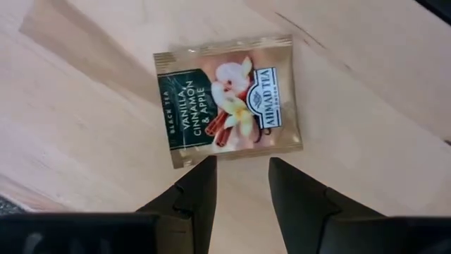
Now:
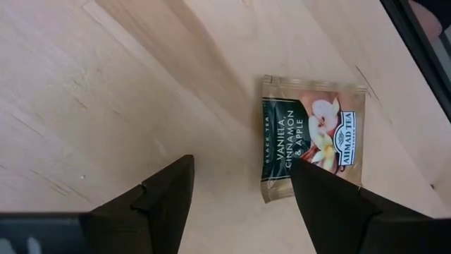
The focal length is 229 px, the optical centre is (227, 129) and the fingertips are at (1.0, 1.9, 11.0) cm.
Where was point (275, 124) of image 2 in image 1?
[176, 96]
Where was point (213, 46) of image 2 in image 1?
[108, 38]
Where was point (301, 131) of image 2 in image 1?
[205, 99]
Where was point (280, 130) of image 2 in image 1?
[182, 102]
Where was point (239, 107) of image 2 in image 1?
[145, 87]
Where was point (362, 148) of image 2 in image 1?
[294, 106]
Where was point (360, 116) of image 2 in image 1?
[285, 71]
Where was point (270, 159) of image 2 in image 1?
[177, 129]
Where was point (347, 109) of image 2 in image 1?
[263, 66]
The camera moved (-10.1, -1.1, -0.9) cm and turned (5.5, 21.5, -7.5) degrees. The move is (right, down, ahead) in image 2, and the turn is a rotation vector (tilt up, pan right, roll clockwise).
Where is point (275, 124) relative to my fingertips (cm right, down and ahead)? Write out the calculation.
Match in image 1: (176, 96)
Lens distortion: small
With the camera's turn undone = (176, 96) rotated by (-5.5, -21.5, 7.5) degrees = (78, 101)
Shift in x = 78 - 275 = -197 px
Pixels from centre = 78 - 227 = -149 px
Depth = (focal length × move right - pixels from centre × move ahead) / shift = (229 × (-10.1) - (-149) × (-0.9)) / (-197) = (-2312.9 - 134.1) / (-197) = -2447 / (-197) = 12.4 cm
Right of the camera = (x - centre x) × depth / focal length = (275 - 227) × 12.4 / 229 = 2.6 cm
Down from the camera = (y - centre y) × depth / focal length = (124 - 129) × 12.4 / 229 = -0.3 cm
Offset = (right, down, depth) - fingertips = (2.6, -0.3, 12.4) - (1.0, 1.9, 11.0) = (1.6, -2.2, 1.4) cm
Between the fingers? no
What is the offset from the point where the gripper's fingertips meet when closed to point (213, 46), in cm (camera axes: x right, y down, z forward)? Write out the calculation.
Match in image 1: (108, 38)
Lens distortion: small
With the camera's turn undone = (108, 38) rotated by (-5.5, -21.5, 7.5) degrees = (-8, 13)
Shift in x = -8 - 213 = -221 px
Pixels from centre = -8 - 227 = -235 px
Depth = (focal length × move right - pixels from centre × move ahead) / shift = (229 × (-10.1) - (-235) × (-0.9)) / (-221) = (-2312.9 - 211.5) / (-221) = -2524.4 / (-221) = 11.4 cm
Right of the camera = (x - centre x) × depth / focal length = (213 - 227) × 11.4 / 229 = -0.7 cm
Down from the camera = (y - centre y) × depth / focal length = (46 - 129) × 11.4 / 229 = -4.1 cm
Offset = (right, down, depth) - fingertips = (-0.7, -4.1, 11.4) - (1.0, 1.9, 11.0) = (-1.7, -6.0, 0.4) cm
Between the fingers? no
